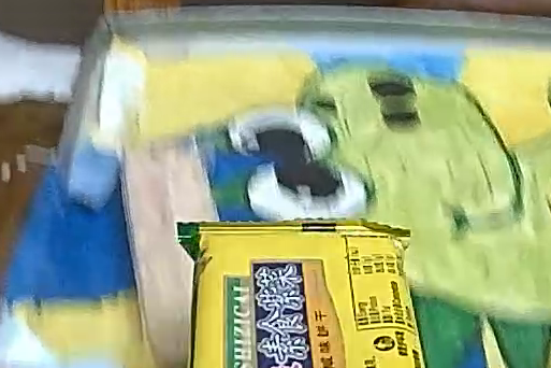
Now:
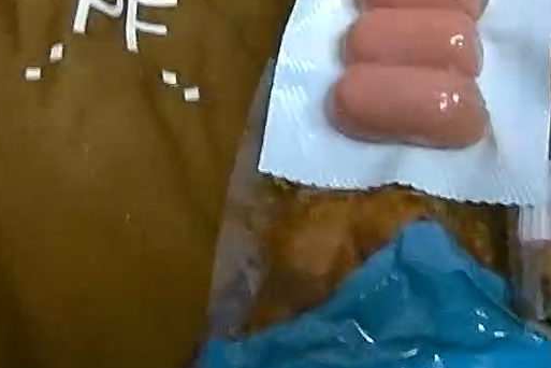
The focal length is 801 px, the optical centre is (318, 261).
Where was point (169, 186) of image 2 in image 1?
out of view
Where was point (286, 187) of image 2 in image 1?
out of view
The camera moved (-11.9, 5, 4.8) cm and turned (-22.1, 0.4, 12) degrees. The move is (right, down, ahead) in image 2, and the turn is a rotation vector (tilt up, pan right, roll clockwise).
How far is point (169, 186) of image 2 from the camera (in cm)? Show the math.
Match in image 1: out of view, so can't triangulate
Depth by eye ≈ 19.6 cm
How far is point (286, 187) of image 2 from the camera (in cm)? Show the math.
Match in image 1: out of view, so can't triangulate
Depth by eye ≈ 17.8 cm
